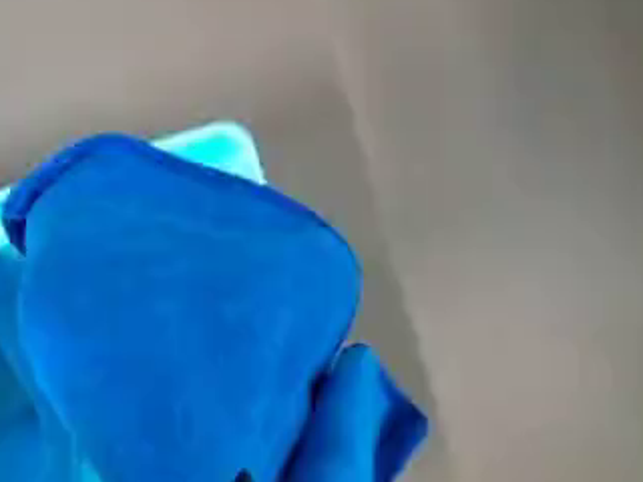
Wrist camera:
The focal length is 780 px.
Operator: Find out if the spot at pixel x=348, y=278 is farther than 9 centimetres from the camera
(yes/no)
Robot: yes
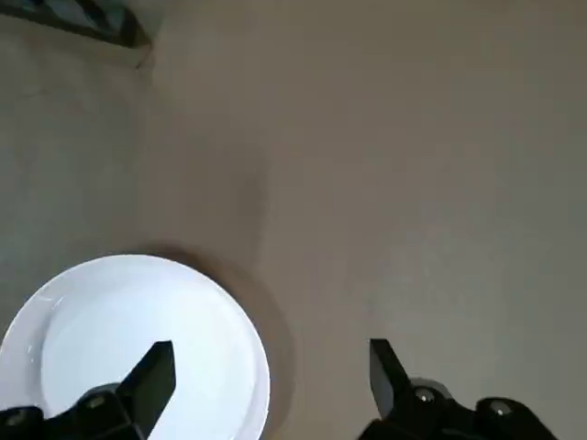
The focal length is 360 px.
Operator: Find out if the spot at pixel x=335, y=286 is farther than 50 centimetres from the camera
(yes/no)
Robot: no
